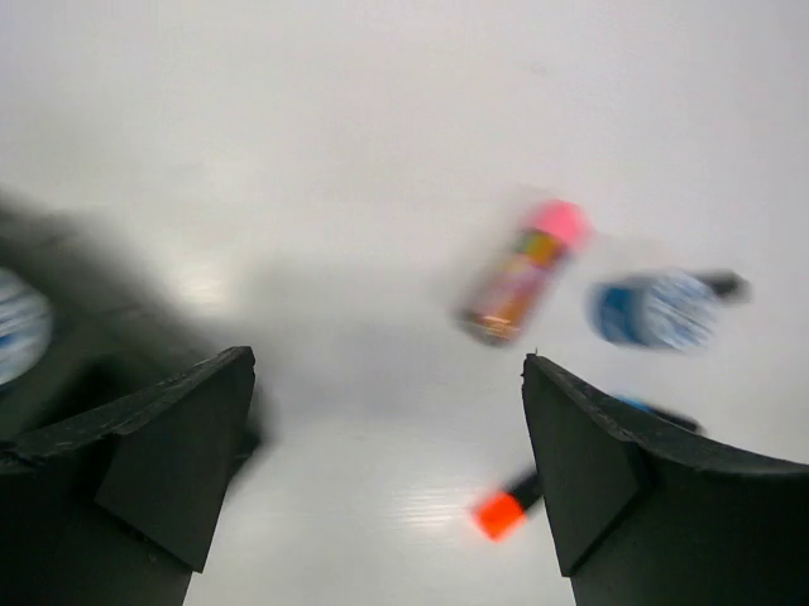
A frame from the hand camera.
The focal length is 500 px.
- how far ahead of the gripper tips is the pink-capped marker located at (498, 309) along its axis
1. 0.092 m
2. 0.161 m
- 2
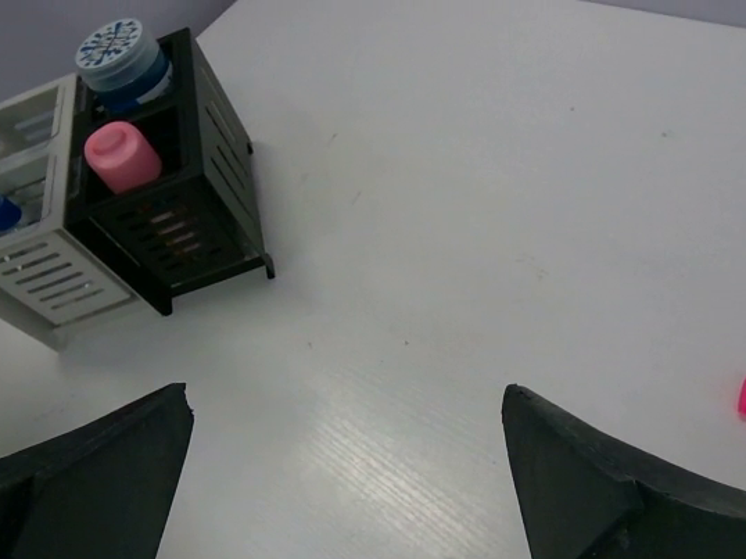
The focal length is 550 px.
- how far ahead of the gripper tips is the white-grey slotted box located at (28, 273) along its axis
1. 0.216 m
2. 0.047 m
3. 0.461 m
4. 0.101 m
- 1
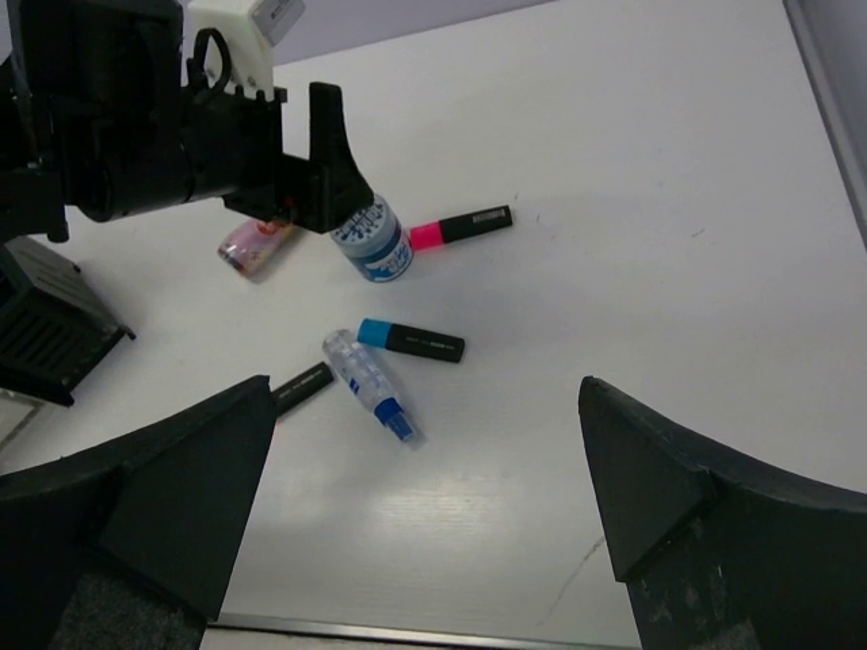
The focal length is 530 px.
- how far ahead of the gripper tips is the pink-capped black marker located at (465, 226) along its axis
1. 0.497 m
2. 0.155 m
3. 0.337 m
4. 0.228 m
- 3
